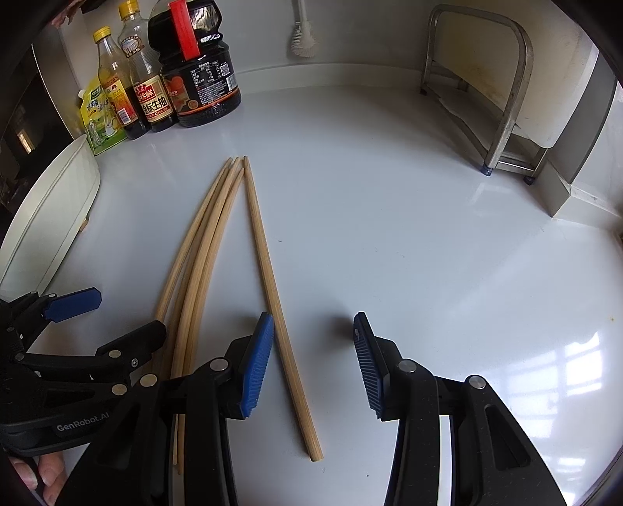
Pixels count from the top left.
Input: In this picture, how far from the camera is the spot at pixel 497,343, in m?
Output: Approx. 0.112 meters.
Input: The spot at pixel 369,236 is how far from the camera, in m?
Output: Approx. 0.156 meters.
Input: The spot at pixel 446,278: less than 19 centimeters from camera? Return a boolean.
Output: True
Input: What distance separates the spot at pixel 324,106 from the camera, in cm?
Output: Approx. 25.8 centimeters.
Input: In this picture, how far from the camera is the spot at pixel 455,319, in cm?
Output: Approx. 12.4 centimeters.
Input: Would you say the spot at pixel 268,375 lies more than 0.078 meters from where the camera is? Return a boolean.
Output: True
